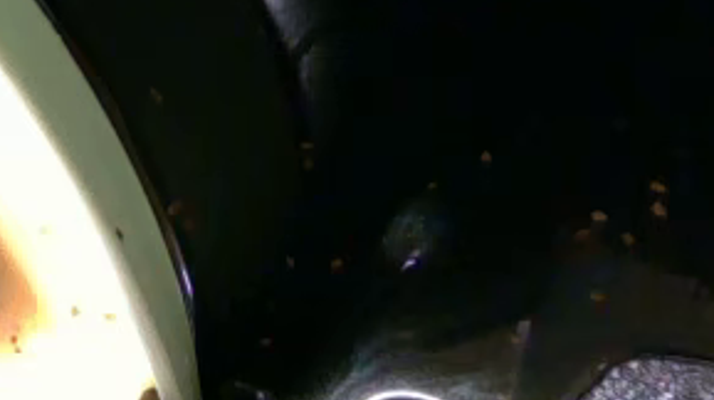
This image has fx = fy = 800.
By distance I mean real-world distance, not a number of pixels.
d(the point at (181, 383), the point at (28, 317)): 2.4 cm
camera range to the point at (132, 349): 9.1 cm
range to the point at (43, 243): 8.6 cm
depth reading for the point at (85, 100): 7.9 cm
distance between the point at (85, 366) and the point at (112, 60): 3.9 cm
the point at (28, 317) camera depth: 9.3 cm
distance camera to the point at (112, 60): 7.8 cm
camera depth of the point at (85, 366): 9.4 cm
